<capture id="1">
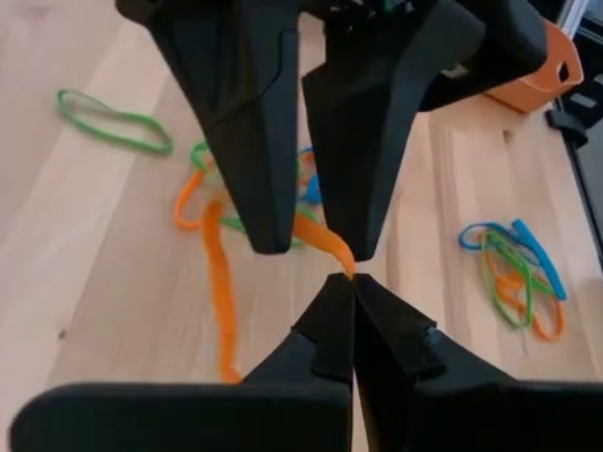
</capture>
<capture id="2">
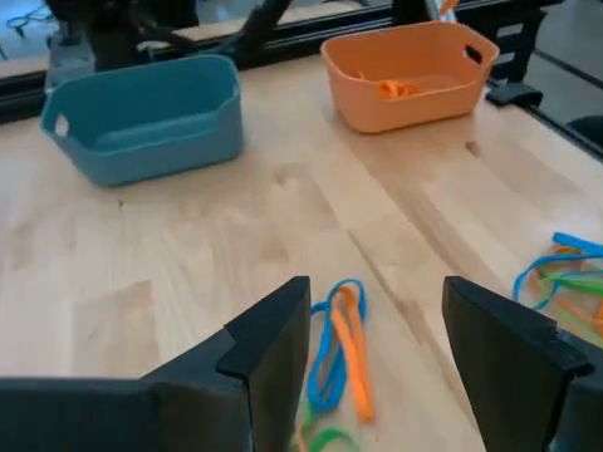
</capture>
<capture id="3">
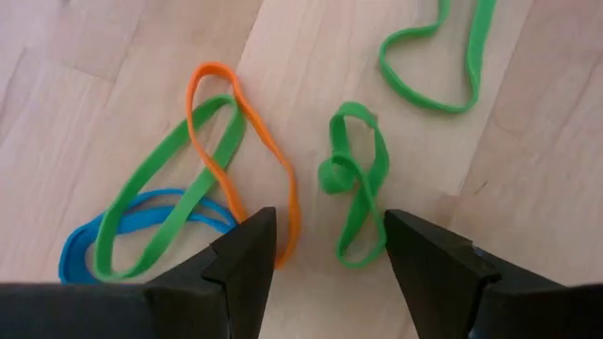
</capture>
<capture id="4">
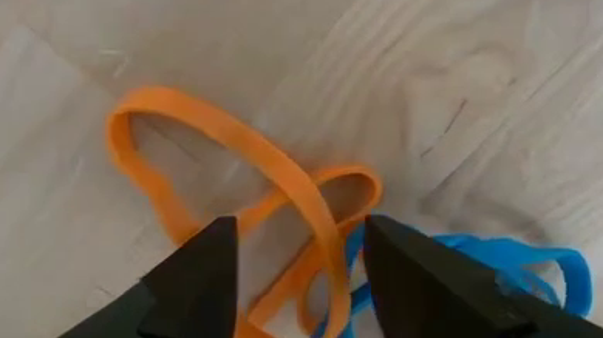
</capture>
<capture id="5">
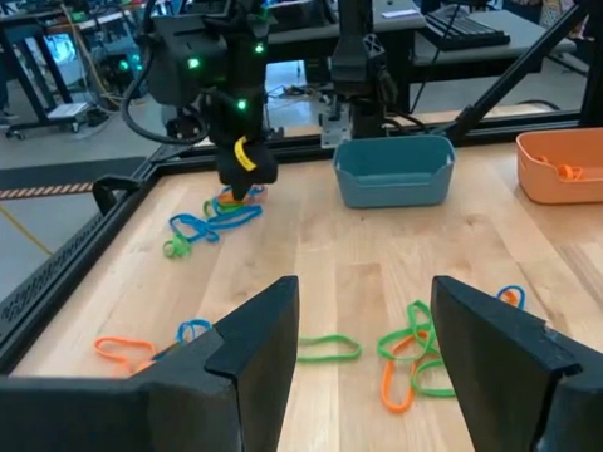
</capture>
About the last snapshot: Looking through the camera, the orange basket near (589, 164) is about twenty inches away.
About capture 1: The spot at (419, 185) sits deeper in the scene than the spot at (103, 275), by five inches.
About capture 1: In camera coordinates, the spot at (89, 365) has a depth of nine inches.
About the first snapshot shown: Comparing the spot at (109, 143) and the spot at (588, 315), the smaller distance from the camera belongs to the spot at (109, 143).
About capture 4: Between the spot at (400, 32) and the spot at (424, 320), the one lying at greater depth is the spot at (400, 32).
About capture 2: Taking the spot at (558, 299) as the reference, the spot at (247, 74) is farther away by ten inches.
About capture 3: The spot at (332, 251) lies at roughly four inches from the camera.
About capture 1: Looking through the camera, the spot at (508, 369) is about twelve inches away.
